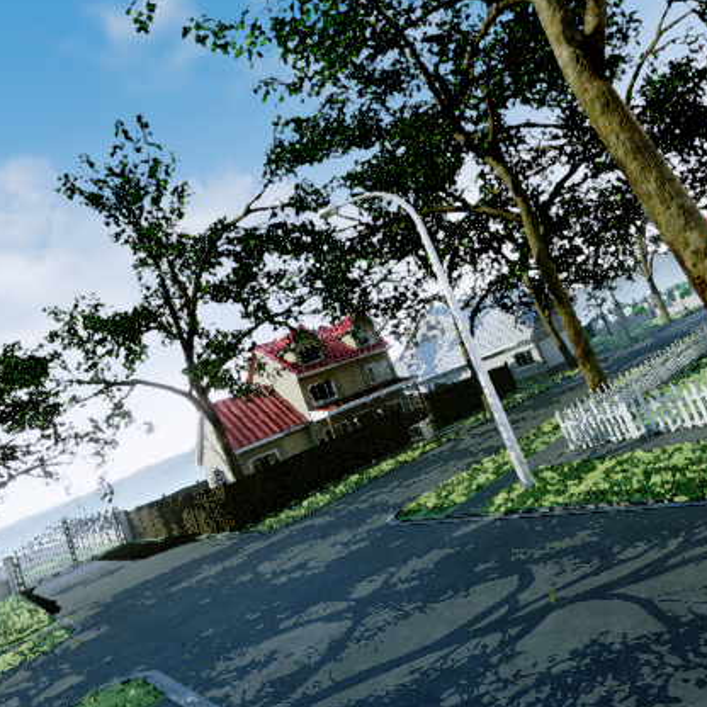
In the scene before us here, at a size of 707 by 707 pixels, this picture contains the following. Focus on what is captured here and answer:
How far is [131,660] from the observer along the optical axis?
13.2 metres

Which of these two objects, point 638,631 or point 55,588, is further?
point 55,588

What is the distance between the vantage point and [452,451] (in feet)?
80.5

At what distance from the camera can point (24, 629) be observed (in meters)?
22.2

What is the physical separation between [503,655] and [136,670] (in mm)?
8795

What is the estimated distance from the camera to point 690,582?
270 inches

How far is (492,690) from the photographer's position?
21.1ft

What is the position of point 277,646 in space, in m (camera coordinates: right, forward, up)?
(-1.33, 10.37, -5.21)

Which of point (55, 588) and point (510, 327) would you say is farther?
point (510, 327)

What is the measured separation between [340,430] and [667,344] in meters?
21.0

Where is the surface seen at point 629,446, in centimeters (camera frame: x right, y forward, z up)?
(679, 1338, -223)

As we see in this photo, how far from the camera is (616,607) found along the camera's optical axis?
7000 millimetres

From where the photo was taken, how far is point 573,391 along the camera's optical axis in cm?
2805

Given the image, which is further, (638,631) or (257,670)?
(257,670)

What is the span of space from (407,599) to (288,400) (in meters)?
27.7

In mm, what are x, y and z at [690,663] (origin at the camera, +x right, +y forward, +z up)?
(3301, 5506, -2999)

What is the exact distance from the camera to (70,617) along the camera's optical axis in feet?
71.5

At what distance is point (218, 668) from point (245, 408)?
85.4ft

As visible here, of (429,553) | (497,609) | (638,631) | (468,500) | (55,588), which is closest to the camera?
(638,631)

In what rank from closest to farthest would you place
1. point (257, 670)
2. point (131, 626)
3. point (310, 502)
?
point (257, 670), point (131, 626), point (310, 502)

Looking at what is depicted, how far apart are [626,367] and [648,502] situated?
70.7 ft

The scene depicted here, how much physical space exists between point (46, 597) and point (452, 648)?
30103 mm

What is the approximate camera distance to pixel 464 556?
36.0 feet
